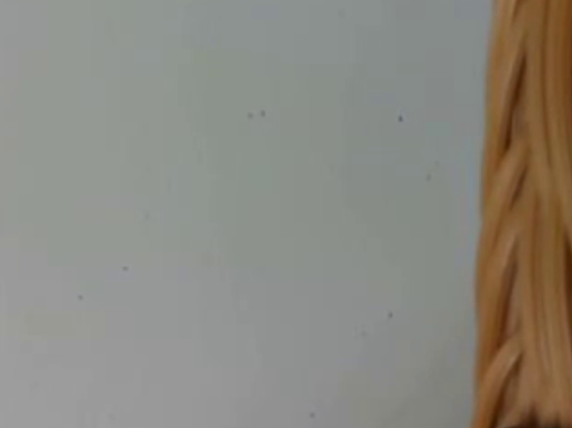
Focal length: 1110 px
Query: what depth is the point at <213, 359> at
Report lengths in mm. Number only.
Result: 223
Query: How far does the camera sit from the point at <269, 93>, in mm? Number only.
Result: 232
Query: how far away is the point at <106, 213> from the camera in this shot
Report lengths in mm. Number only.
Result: 214
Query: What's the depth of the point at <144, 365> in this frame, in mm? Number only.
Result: 216
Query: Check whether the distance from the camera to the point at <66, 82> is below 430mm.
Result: Yes
